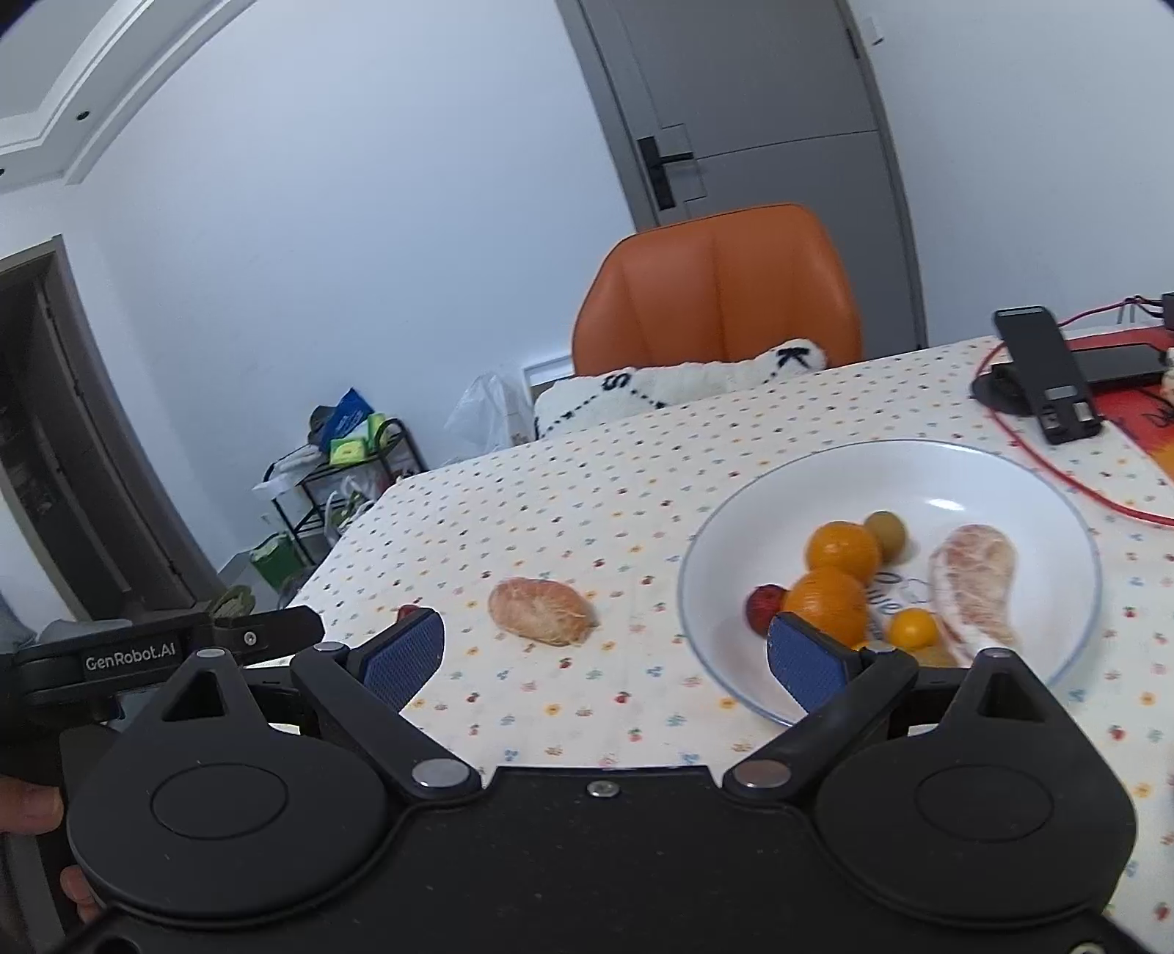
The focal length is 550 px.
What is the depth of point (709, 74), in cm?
128.1
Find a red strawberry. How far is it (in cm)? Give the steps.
Position in the image: (764, 601)
Edge pixels: (751, 627), (773, 585)
Apparent size = sqrt((773 - 751)^2 + (627 - 585)^2) = 47 px
Real size: about 2.3 cm
Distance from the camera = focal length * real size / apparent size = 550 * 2.3 / 47 = 26.9 cm
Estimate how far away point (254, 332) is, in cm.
180.1
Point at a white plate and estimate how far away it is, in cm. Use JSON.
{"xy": [752, 541], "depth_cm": 29.4}
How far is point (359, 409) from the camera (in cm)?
188.5
